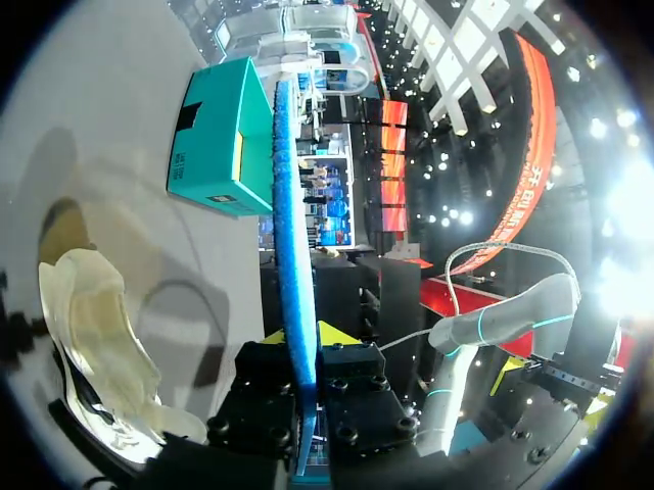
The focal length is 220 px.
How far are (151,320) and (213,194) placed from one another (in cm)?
25.8

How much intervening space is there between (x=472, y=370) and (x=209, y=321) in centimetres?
607.6

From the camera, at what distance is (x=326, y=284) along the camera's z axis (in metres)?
2.35

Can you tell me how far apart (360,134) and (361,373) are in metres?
7.44

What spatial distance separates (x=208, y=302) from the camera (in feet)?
1.53

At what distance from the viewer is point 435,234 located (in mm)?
5928

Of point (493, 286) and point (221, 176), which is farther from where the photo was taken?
point (493, 286)

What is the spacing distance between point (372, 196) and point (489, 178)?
3.72m

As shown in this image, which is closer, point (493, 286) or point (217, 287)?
point (217, 287)

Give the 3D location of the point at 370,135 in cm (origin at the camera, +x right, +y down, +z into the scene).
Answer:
(166.5, -361.7, 639.1)

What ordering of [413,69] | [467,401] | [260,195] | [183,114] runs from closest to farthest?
[183,114]
[260,195]
[467,401]
[413,69]

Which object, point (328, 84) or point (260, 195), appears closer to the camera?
point (260, 195)

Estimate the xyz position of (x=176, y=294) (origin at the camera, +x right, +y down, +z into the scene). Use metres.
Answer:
(-0.273, 0.095, 0.338)

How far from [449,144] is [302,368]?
7049 mm

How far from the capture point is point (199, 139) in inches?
12.13

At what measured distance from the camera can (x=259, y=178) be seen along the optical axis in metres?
0.67

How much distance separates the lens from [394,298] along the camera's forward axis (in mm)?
2449

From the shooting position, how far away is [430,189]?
6.17 m

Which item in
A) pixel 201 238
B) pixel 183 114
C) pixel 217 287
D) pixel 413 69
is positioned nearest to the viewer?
pixel 183 114

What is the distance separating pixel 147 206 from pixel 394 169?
7253mm

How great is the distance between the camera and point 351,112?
623.1cm

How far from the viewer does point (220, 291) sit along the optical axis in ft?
1.75

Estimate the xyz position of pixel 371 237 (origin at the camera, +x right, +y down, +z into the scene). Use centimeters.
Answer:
(162.9, -22.3, 675.2)
